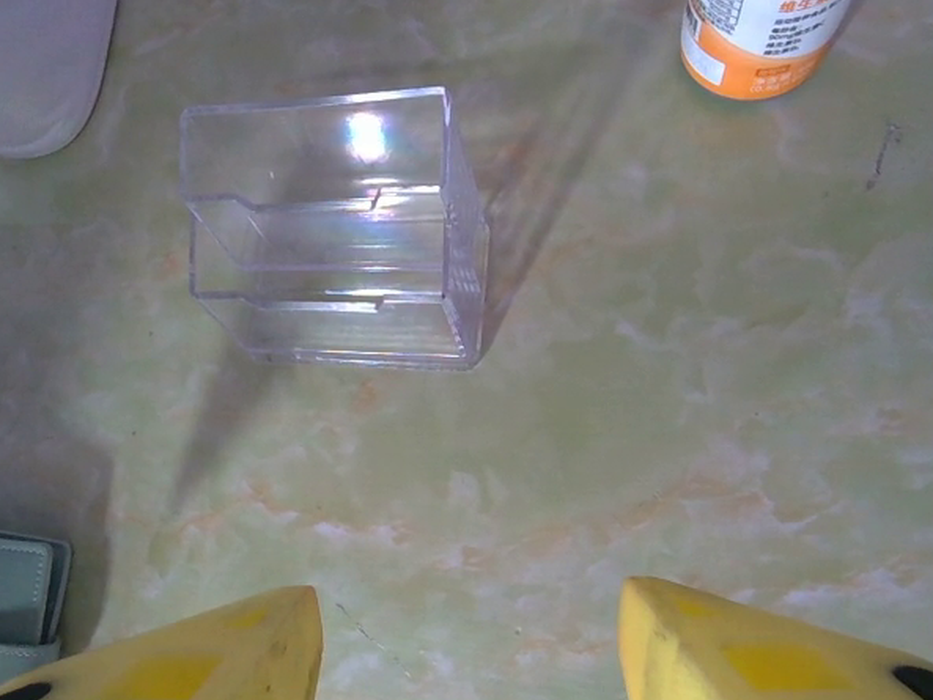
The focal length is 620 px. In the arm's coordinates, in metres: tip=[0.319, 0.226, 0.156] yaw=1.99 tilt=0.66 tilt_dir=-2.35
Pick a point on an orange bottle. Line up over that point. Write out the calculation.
Orange bottle: pixel (752, 47)
Going straight down, the gripper lands at: (572, 534)
Offset right in the picture ≈ 0.073 m
Offset up in the picture ≈ 0.159 m
Picture right, in the arm's axes = (cos(yaw), sin(yaw)) = (cos(1.99), sin(1.99)) = (-0.407, 0.913)
Picture up, in the arm's axes = (-sin(yaw), cos(yaw)) = (-0.913, -0.407)
Move = offset right × picture right + offset up × picture up = 0.073 × (-0.407, 0.913) + 0.159 × (-0.913, -0.407) = (-0.175, 0.002) m
Target = tip + move = (0.319, 0.226) + (-0.175, 0.002) = (0.144, 0.228) m
Distance to move = √((-0.175)² + 0.002²) = 0.175 m
Lined up to begin with (within 0.02 m)? 0.175 ≥ 0.02, so no
